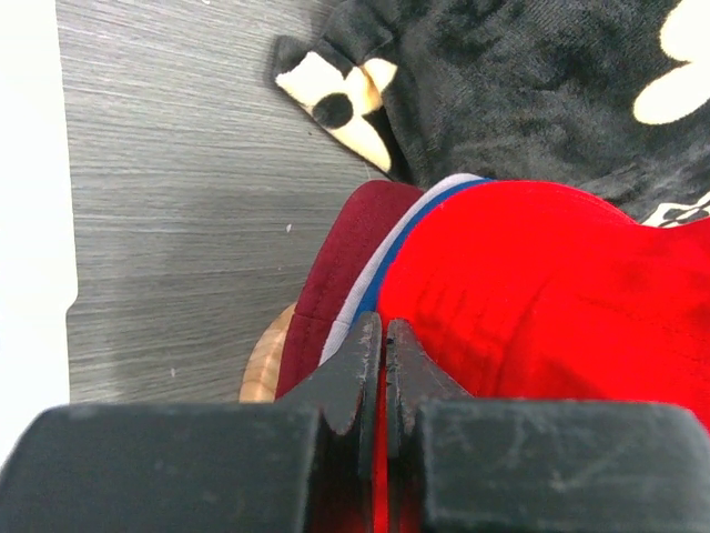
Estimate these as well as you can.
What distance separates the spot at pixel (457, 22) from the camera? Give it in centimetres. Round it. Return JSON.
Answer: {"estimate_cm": 30}
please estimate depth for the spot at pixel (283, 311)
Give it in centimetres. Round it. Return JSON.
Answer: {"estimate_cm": 31}
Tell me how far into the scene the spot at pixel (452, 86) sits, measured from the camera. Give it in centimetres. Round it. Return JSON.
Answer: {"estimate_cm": 31}
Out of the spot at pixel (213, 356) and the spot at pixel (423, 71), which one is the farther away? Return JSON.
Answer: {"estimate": "spot at pixel (423, 71)"}
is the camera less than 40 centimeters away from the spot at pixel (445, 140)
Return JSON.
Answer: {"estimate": true}
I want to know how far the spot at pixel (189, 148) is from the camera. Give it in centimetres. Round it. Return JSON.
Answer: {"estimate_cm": 28}
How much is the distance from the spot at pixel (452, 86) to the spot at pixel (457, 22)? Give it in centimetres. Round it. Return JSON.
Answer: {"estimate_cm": 4}
